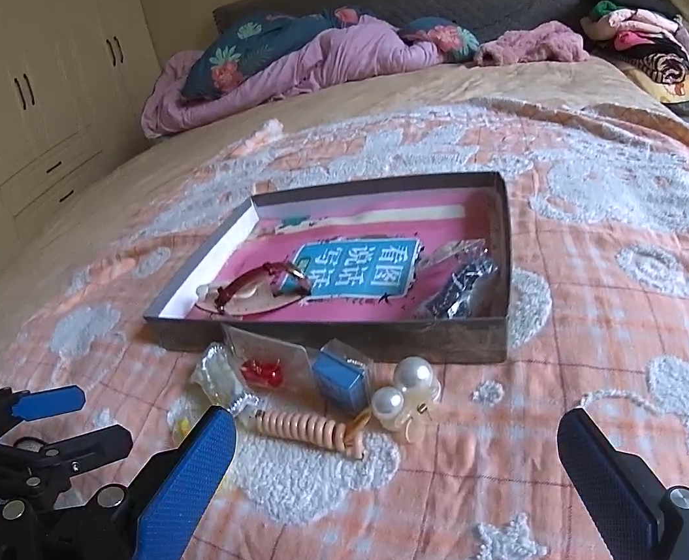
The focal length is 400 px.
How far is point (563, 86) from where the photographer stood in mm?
856

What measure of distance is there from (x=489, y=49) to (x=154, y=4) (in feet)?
8.335

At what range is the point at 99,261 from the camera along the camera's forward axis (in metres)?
0.554

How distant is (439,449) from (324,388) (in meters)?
0.080

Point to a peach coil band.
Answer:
(302, 425)

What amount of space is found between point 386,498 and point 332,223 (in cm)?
31.2

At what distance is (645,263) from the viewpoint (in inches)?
10.35

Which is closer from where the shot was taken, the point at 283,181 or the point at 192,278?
the point at 192,278

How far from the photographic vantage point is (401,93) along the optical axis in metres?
1.040

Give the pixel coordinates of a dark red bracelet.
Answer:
(256, 285)

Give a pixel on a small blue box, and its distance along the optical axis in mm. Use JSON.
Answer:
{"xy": [343, 379], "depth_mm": 226}

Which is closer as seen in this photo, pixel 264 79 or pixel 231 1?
pixel 264 79

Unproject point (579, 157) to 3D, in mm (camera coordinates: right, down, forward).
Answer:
(317, -175, 465)

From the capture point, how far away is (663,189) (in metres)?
0.348

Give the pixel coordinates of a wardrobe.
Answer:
(8, 101)

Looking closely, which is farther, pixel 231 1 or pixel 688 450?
pixel 231 1

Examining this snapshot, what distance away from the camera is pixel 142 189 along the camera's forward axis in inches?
36.95

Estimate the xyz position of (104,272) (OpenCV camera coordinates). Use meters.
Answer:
(-0.369, -0.016, 0.537)

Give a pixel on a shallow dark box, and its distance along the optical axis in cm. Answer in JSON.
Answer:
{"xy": [334, 329], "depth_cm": 26.1}

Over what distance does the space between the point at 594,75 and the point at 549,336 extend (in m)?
1.089

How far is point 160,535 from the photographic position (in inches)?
2.64

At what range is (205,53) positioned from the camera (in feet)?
4.692
